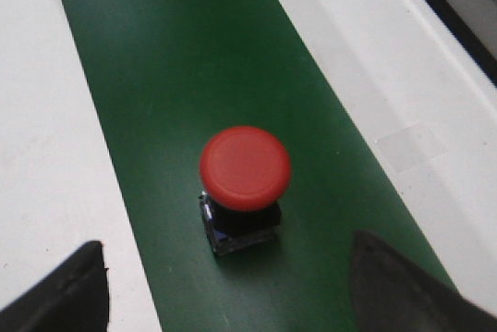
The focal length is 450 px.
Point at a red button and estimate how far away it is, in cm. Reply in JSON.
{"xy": [244, 161], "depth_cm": 18.6}
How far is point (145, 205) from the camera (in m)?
0.250
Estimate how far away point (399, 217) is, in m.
0.249
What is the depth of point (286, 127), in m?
0.276
